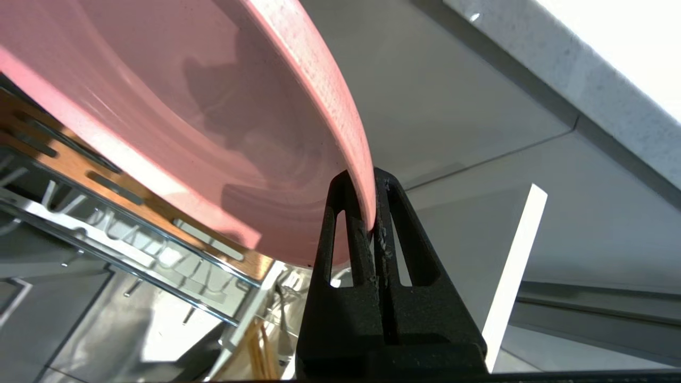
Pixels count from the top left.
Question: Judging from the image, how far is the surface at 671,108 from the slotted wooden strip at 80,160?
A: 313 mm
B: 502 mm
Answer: B

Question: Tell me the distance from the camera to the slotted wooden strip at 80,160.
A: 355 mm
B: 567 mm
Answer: A

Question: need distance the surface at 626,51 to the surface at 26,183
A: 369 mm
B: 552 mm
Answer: B

